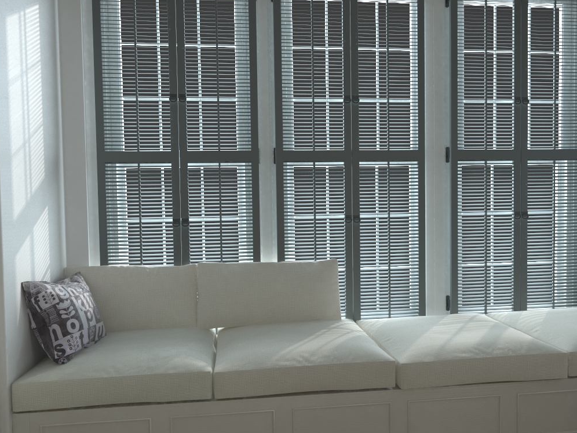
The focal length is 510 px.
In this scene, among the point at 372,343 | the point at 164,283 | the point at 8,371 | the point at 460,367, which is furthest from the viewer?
the point at 164,283

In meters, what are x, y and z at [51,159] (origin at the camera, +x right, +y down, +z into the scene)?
(-1.17, -0.28, 2.54)

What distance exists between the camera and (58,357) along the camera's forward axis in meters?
2.14

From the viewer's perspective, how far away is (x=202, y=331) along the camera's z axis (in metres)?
2.65

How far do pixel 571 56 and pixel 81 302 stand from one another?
310 cm

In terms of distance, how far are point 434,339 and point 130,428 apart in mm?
1386

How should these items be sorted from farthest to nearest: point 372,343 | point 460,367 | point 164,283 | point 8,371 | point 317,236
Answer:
point 317,236 > point 164,283 > point 372,343 > point 460,367 > point 8,371

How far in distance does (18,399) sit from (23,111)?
118 centimetres

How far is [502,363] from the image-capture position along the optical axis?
223 centimetres

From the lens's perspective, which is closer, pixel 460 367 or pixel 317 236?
pixel 460 367

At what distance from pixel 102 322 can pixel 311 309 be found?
1.06 m

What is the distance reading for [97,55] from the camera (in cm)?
272

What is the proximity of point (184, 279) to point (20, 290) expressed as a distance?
32.3 inches

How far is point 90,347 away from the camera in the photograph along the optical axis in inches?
93.1

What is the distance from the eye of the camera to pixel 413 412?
222cm

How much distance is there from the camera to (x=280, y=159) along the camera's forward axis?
286 cm

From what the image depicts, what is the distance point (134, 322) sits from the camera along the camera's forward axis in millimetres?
2646

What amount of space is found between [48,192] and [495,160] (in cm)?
244

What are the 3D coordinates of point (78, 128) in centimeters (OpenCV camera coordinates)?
(-112, -47, 275)

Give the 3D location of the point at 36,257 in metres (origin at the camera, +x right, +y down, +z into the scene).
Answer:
(-1.14, 0.18, 2.32)

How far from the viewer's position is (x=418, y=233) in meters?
2.97

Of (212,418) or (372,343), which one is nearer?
(212,418)
